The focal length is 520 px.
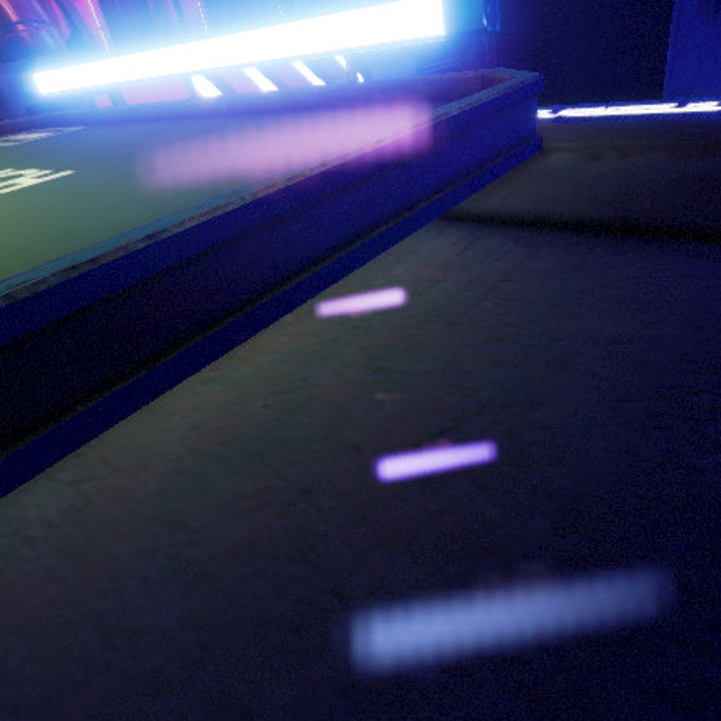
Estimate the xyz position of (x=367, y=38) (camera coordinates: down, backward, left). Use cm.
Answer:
(-232, -382, -7)

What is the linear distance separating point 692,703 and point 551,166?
292 cm

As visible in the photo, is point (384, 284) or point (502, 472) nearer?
point (502, 472)

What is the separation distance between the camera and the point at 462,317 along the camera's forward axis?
2.38 meters

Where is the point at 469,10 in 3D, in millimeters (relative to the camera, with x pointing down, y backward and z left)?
(-2164, -3248, -684)

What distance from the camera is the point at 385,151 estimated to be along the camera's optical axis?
78.6 inches

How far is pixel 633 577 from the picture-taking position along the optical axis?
46.7 inches

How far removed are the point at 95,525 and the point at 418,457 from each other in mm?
1031

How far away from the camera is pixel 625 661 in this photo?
1.04 m

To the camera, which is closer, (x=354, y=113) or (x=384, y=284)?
(x=384, y=284)

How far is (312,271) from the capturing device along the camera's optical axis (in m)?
1.86

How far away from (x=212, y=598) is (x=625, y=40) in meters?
54.7

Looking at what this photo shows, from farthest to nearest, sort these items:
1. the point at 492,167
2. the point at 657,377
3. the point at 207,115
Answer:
1. the point at 207,115
2. the point at 492,167
3. the point at 657,377

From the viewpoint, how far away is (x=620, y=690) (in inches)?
39.4

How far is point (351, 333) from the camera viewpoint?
243 centimetres

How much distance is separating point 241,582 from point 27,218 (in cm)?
206

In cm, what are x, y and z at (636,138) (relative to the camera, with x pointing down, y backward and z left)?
(-131, -302, -164)

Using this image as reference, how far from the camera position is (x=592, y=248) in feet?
9.05

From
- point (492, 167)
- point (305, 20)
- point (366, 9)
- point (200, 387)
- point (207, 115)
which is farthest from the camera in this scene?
point (207, 115)

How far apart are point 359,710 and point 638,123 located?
3.66 m

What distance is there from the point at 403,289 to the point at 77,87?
6.01 metres

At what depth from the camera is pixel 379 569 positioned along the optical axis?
1345 millimetres
